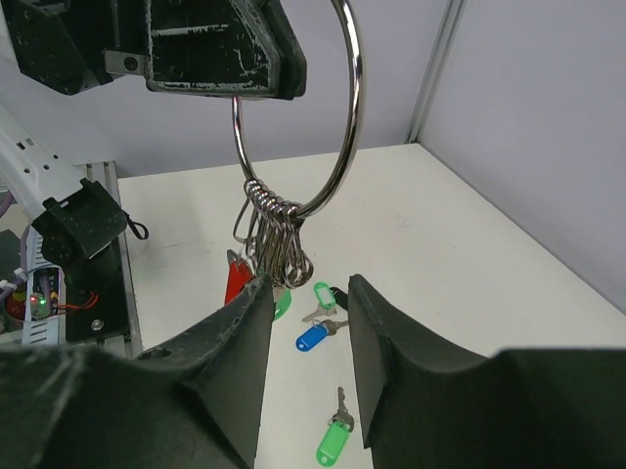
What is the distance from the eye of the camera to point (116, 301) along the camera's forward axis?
498mm

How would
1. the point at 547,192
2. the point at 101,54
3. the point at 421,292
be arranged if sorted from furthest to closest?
the point at 547,192 > the point at 421,292 > the point at 101,54

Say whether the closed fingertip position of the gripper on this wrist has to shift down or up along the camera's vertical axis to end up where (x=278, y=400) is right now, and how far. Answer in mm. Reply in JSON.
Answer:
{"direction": "down", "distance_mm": 169}

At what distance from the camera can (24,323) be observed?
0.468m

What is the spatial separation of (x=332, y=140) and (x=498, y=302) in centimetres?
53.6

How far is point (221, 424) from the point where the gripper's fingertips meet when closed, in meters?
0.086

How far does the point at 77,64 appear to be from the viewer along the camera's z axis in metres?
0.259

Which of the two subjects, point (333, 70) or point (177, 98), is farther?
point (333, 70)

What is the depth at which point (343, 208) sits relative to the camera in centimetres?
72.4

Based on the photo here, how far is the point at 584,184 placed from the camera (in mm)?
653

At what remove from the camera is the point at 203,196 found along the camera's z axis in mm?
694

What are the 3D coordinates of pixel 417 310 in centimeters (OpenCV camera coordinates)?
(15.1, 10.8, 56.1)

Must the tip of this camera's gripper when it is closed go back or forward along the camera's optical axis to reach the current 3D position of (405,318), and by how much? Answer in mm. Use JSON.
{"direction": "back", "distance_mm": 50}

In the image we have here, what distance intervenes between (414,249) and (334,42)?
45.0cm

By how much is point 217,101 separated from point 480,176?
587mm

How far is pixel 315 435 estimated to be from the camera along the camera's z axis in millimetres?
411

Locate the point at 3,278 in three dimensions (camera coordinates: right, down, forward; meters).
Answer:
(-0.448, 0.060, 0.543)

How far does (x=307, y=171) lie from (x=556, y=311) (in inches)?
20.27

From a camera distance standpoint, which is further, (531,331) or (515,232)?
(515,232)

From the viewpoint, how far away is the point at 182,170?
819mm

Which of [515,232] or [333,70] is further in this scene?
[333,70]

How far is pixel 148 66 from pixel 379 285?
0.475 meters

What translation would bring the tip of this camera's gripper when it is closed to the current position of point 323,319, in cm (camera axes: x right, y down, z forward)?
(1.4, 9.6, 37.6)

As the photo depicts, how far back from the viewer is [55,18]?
24.1 centimetres

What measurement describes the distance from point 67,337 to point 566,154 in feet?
2.694

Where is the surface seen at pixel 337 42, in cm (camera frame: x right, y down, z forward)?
(4.8, -39.6, 77.0)

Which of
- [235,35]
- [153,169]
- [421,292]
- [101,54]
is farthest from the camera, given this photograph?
[153,169]
